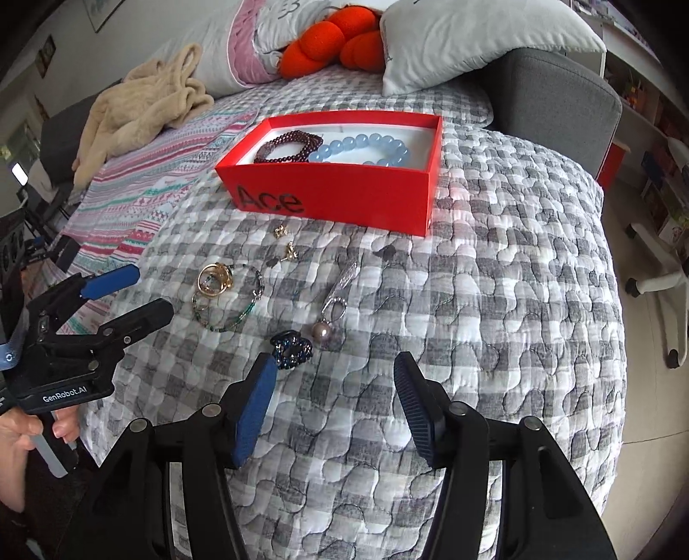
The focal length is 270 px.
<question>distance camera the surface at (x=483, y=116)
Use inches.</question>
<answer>11.9 inches.</answer>
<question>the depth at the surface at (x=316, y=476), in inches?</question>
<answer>4.6 inches.</answer>
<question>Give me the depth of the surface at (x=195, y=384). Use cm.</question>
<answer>15.8 centimeters.</answer>
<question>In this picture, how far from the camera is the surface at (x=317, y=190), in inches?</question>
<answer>7.3 inches.</answer>
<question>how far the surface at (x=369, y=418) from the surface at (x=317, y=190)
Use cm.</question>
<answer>15.7 centimeters.</answer>
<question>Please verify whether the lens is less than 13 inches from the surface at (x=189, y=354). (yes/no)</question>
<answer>Yes.</answer>
